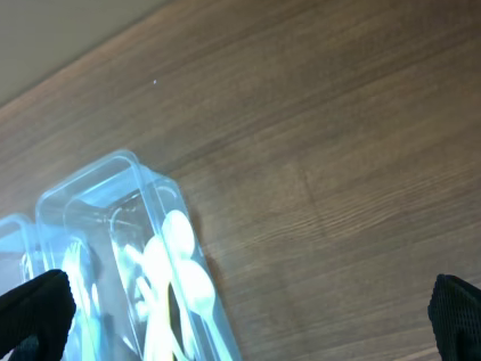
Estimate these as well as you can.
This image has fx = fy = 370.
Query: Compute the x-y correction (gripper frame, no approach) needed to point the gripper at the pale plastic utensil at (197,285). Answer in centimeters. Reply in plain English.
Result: The alignment correction needed for the pale plastic utensil at (197,285) in the gripper frame is 6.1 centimeters left and 23.3 centimeters down.
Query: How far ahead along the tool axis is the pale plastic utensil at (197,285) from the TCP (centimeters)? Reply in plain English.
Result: The axial distance from the jaws to the pale plastic utensil at (197,285) is 24.3 centimeters.
